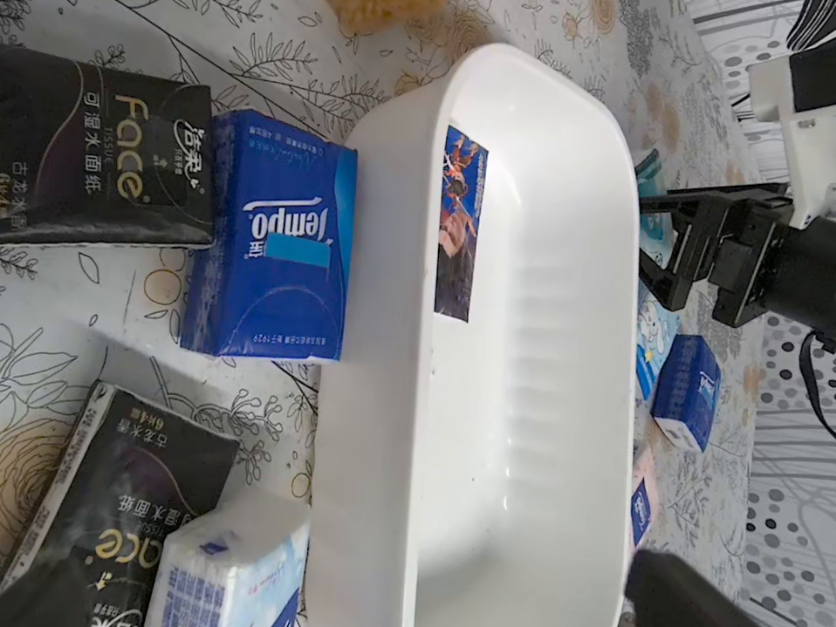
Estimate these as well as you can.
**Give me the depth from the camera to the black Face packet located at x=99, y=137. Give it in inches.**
~6.2 inches

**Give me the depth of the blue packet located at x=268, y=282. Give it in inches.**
~7.4 inches

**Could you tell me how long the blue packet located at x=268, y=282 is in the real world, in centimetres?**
~7.1 centimetres

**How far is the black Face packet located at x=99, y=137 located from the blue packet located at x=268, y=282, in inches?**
~2.5 inches

